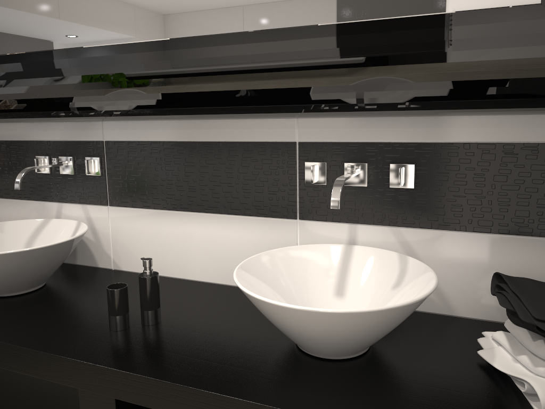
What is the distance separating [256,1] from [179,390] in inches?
41.9

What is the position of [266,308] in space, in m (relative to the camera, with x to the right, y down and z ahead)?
(-0.01, 0.29, 1.16)

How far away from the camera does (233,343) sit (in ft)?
4.47

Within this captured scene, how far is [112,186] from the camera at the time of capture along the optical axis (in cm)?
199

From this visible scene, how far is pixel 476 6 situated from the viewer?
3.74 feet

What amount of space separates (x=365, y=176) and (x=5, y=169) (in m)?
1.70

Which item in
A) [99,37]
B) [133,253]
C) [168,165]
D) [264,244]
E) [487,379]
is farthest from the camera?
[133,253]

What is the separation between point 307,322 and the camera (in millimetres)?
1106

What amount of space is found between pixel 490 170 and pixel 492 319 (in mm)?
468

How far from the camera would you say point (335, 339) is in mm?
1148

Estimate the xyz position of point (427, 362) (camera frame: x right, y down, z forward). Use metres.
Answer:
(0.41, 0.46, 1.24)

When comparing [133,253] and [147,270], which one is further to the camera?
[133,253]

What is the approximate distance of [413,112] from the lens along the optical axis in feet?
4.52

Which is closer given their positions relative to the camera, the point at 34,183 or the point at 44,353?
the point at 44,353

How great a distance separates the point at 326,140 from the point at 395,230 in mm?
377

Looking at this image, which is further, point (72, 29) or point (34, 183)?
point (34, 183)

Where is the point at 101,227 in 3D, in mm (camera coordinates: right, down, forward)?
(-742, 168, 2045)

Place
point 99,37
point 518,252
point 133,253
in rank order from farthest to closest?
point 133,253
point 99,37
point 518,252

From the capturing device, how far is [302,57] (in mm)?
1338

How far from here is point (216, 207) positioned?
181cm

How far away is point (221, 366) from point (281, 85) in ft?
2.64

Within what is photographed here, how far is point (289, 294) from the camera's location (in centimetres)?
147

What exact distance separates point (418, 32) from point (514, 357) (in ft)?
2.79
